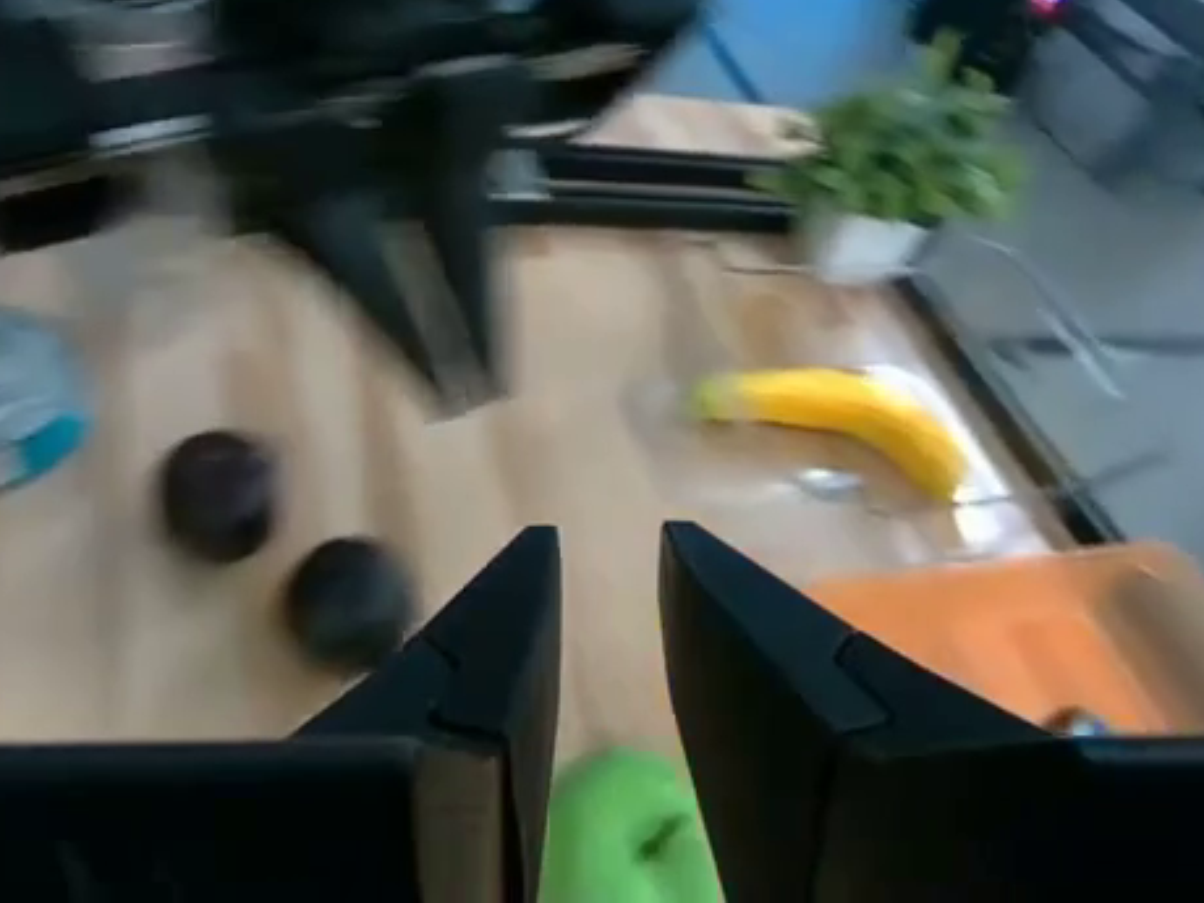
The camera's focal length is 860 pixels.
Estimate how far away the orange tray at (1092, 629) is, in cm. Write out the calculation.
Physical span ≈ 8.5 cm
Edges: (1056, 557), (1059, 714)
Apparent span = √((1059 - 1056)² + (714 - 557)²) = 157 px
Distance = focal length · physical span / apparent span = 860 · 8.5 / 157 = 46.6 cm
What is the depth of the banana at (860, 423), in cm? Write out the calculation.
Physical span ≈ 15.5 cm
Edges: (719, 374), (964, 459)
Apparent span = √((964 - 719)² + (459 - 374)²) = 259 px
Distance = focal length · physical span / apparent span = 860 · 15.5 / 259 = 51.5 cm
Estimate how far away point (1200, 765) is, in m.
0.036
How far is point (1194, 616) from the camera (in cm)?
44.4
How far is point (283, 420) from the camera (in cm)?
43.8
